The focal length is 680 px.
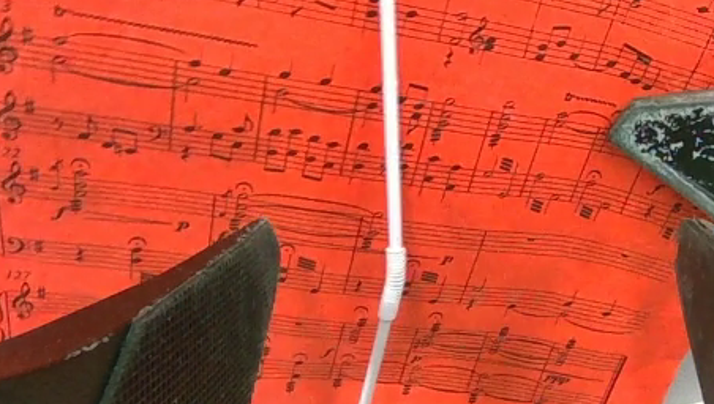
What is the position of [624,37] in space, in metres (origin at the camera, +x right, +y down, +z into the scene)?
(0.063, -0.039, 0.150)

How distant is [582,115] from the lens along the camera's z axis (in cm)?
16.3

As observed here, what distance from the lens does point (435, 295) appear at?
19.8 centimetres

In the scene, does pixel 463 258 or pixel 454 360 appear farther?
pixel 454 360

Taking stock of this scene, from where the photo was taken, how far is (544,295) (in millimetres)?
197

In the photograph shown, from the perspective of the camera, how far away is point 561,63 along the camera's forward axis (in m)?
0.154

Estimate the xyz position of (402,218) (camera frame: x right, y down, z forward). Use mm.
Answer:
(12, 4, 179)

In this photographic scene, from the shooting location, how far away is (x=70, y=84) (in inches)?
6.21

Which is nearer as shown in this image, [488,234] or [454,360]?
[488,234]

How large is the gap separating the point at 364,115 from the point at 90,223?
73 mm

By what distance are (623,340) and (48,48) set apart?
0.175 meters

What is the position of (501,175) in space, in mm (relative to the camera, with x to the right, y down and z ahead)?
(37, -7, 172)

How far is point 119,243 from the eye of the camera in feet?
0.607

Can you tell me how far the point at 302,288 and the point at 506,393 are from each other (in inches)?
3.10

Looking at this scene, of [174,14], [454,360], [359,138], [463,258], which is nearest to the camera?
[174,14]

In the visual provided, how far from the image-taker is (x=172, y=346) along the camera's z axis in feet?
0.339

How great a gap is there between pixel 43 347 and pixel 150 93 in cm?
8.3

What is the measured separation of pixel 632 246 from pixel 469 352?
0.060 m

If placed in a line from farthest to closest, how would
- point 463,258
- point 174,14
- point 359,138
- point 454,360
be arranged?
point 454,360, point 463,258, point 359,138, point 174,14

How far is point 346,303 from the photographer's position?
0.200 meters

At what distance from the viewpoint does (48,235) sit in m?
0.183

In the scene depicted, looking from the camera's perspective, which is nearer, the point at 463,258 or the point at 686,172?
the point at 686,172
